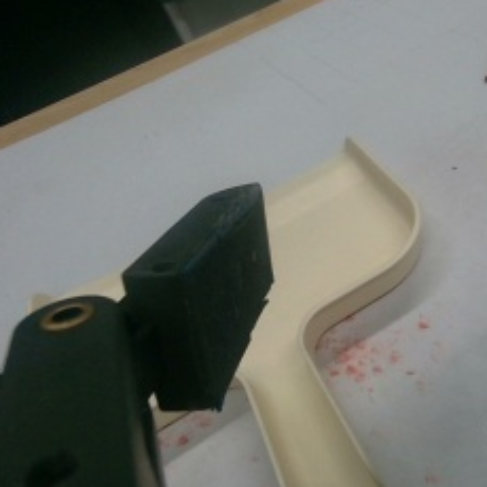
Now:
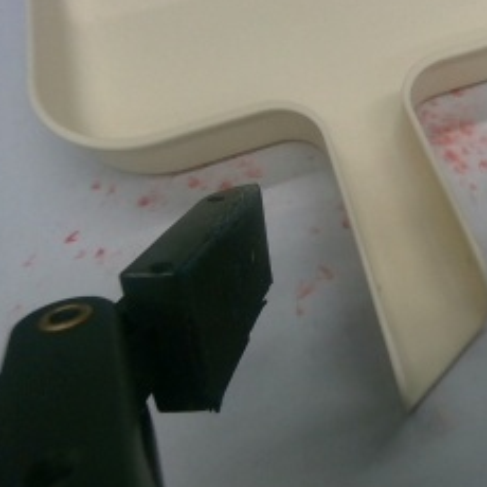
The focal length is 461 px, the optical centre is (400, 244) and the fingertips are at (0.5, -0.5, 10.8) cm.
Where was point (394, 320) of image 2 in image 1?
out of view
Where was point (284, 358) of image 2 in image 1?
out of view
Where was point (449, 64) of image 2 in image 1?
[334, 305]
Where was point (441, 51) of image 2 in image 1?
[324, 298]
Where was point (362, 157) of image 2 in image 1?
[282, 386]
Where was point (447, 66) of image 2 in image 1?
[333, 306]
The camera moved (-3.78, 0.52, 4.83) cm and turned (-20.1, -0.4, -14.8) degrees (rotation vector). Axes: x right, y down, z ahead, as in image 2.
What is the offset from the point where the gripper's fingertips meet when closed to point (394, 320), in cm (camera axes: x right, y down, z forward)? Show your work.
Match in image 1: out of view, so can't triangulate
Depth by eye ≈ 12.3 cm
Right of the camera = (x − centre x) × depth / focal length = (394 − 400) × 12.3 / 461 = -0.2 cm
Down from the camera = (y − centre y) × depth / focal length = (320 − 244) × 12.3 / 461 = 2.0 cm
Offset = (right, down, depth) − fingertips = (-0.2, 2.0, 12.3) − (0.5, -0.5, 10.8) = (-0.7, 2.5, 1.5) cm
Is that point where the fingertips would close? no
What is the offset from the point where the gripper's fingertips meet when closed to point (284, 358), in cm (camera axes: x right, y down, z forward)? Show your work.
Match in image 1: out of view, so can't triangulate
Depth by eye ≈ 12.1 cm
Right of the camera = (x − centre x) × depth / focal length = (284 − 400) × 12.1 / 461 = -3.0 cm
Down from the camera = (y − centre y) × depth / focal length = (358 − 244) × 12.1 / 461 = 3.0 cm
Offset = (right, down, depth) − fingertips = (-3.0, 3.0, 12.1) − (0.5, -0.5, 10.8) = (-3.5, 3.5, 1.3) cm
Is that point where the fingertips would close? no
